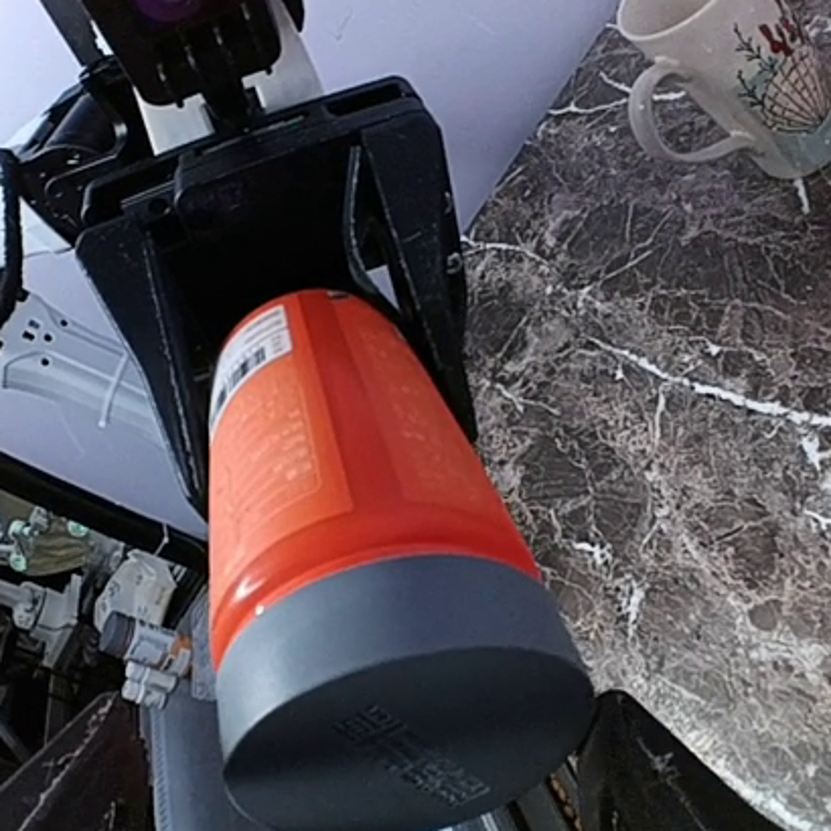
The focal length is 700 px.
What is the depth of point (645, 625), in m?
0.324
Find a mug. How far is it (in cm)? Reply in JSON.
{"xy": [710, 15], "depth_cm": 27.8}
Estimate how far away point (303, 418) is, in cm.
11.1
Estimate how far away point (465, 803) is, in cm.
8.9
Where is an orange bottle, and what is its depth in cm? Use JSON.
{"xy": [404, 684], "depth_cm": 7.2}
